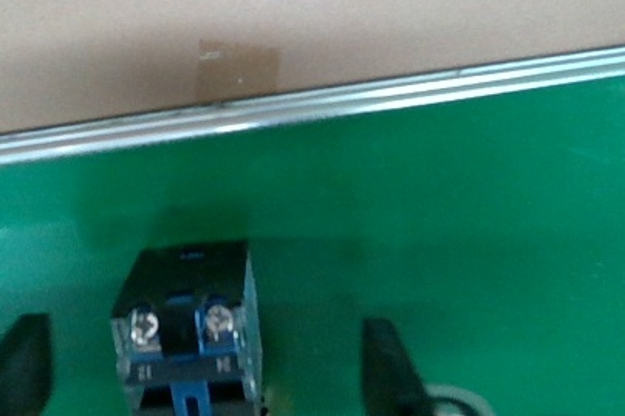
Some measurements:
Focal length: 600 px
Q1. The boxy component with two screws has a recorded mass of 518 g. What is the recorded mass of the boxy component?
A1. Its recorded mass is 518 g.

Q2. Depth reading at the point at (186, 351) (cm)? No need to be exact.
A2. 13 centimetres

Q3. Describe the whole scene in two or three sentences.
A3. A dark, boxy component with two metal screws and a blue part sits on a green surface. Blurry dark gripper fingers show at the lower left and lower centre-right. Along the top, a shiny metallic strip separates the green surface from a beige area.

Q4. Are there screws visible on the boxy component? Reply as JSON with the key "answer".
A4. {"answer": "yes"}

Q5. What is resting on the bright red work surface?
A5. The surface is green, not red; a dark boxy component is on it.

